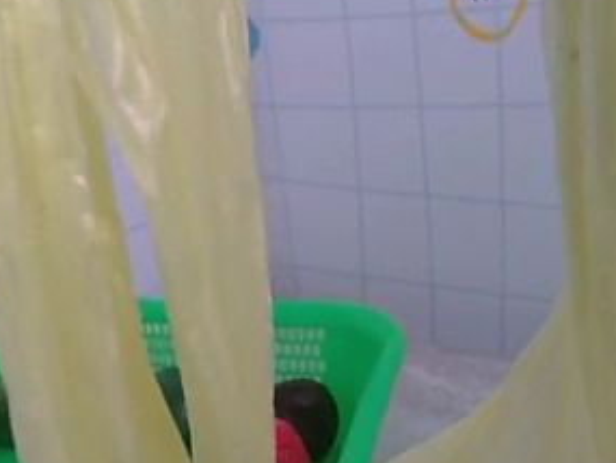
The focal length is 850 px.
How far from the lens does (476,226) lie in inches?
31.17

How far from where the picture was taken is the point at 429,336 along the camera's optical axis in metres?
0.857

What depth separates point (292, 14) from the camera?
826 millimetres

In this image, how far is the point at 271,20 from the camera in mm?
842

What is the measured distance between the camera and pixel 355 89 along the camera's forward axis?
0.815m

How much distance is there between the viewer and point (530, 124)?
2.413 feet

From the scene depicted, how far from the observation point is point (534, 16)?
27.80 inches

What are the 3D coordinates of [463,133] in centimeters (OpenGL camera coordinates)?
(13.4, 8.5, -77.1)

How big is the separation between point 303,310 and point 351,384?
0.209ft

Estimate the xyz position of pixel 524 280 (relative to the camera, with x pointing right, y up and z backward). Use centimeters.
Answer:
(19.0, -4.5, -78.0)

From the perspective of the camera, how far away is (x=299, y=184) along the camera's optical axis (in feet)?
2.901

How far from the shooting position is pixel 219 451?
2.95 inches

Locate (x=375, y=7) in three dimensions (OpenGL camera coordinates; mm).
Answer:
(57, 198, -778)
